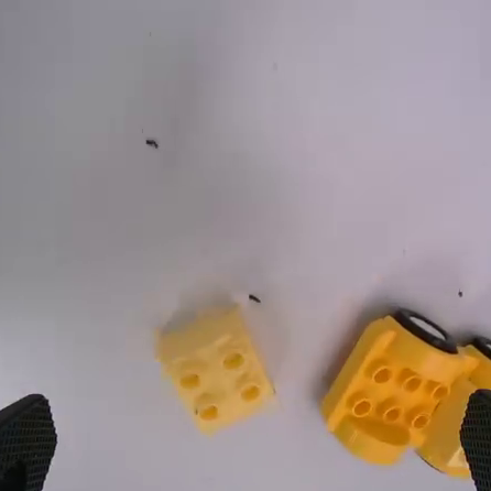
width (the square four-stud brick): 0.03m
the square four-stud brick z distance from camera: 0.15m
